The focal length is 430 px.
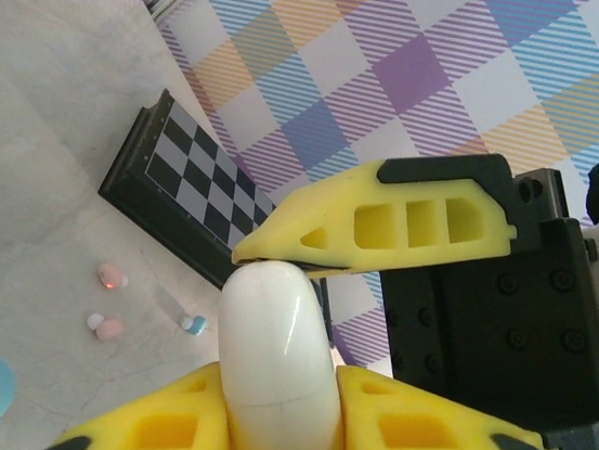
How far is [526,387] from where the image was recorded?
0.405 ft

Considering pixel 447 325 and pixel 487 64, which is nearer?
pixel 447 325

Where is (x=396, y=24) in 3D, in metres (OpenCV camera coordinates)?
(0.147, -0.302, 0.647)

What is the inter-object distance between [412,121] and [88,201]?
485 millimetres

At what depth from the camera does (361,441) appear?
0.061 meters

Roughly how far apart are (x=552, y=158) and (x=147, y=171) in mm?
555

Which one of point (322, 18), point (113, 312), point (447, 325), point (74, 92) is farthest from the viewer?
point (322, 18)

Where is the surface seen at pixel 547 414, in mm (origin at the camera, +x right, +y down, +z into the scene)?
(66, 50, 113)

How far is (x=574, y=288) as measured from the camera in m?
0.113

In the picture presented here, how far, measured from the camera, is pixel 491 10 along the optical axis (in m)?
0.608

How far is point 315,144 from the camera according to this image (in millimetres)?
716

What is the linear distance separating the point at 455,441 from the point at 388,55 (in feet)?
2.211

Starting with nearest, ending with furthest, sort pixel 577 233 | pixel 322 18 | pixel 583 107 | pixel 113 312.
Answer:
1. pixel 577 233
2. pixel 113 312
3. pixel 583 107
4. pixel 322 18

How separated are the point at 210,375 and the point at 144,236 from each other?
0.365 meters

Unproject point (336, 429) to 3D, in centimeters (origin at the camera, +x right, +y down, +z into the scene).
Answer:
(0.6, 3.4, 7.0)

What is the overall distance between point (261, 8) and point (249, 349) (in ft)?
2.421

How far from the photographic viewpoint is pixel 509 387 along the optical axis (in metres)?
0.128

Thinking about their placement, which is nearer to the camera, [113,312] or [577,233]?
[577,233]

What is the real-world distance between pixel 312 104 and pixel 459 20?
247 mm

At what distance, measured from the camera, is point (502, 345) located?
130mm

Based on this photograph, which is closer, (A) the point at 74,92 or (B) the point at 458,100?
(A) the point at 74,92

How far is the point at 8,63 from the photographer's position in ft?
1.216

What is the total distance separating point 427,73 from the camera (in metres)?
0.647
